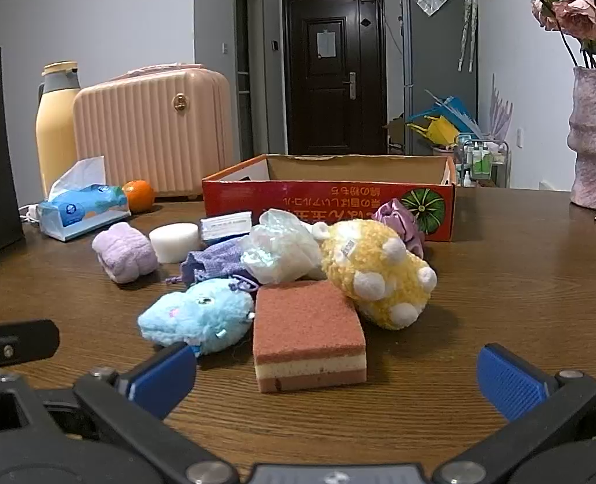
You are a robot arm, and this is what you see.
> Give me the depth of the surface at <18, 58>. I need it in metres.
3.042 m
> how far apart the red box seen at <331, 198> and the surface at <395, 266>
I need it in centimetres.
24.4 cm
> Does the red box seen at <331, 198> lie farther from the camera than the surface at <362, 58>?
no
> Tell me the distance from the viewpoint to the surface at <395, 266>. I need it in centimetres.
28.4 cm
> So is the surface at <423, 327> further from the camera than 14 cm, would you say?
yes
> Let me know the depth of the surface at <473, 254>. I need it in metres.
0.455 m
